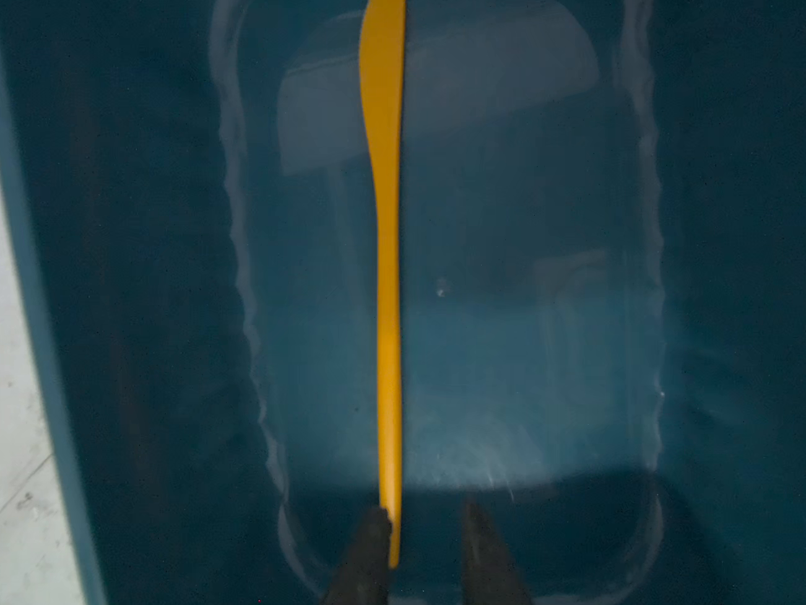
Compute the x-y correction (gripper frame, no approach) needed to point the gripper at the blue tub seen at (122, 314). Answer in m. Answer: Left 0.069 meters, up 0.038 meters.
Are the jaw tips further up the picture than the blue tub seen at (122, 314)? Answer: No.
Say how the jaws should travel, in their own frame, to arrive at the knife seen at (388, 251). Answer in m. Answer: Left 0.008 meters, up 0.036 meters, forward 0.066 meters.
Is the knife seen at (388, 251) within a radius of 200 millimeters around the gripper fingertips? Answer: Yes.
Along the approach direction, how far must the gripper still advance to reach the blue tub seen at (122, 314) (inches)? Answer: 1.0 inches.
